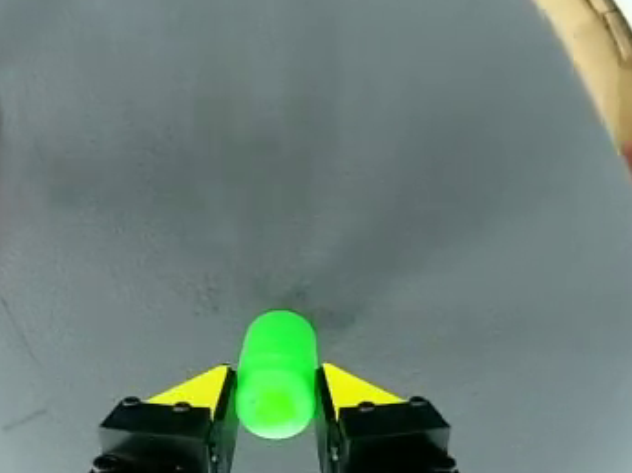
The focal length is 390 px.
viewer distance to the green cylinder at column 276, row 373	10.1 cm
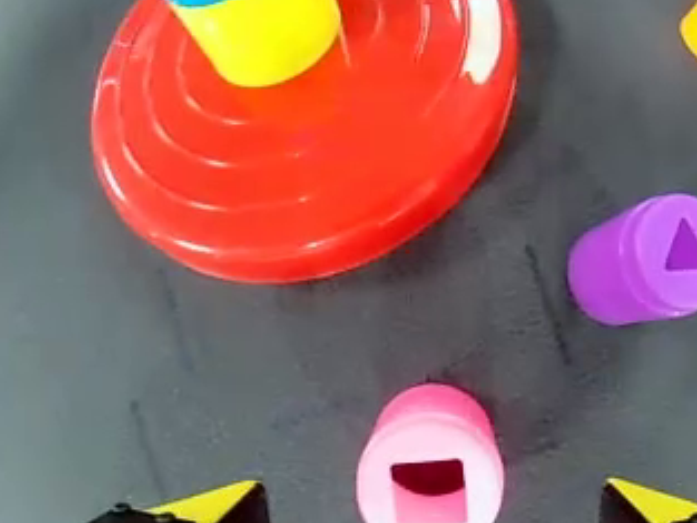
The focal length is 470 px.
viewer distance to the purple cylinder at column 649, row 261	9.5 cm
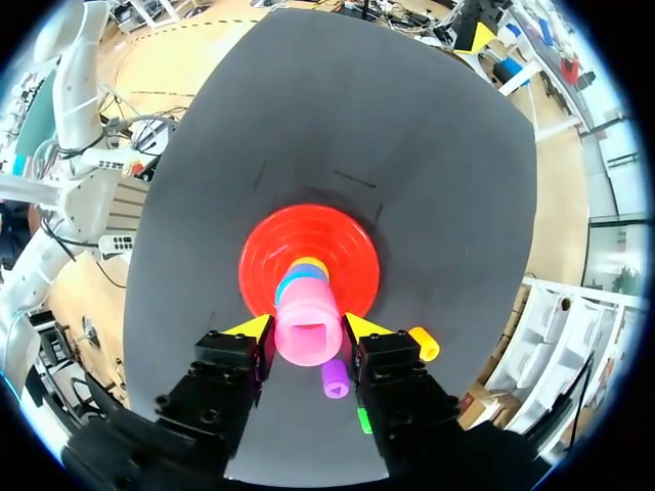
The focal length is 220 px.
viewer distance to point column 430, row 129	25.3 cm
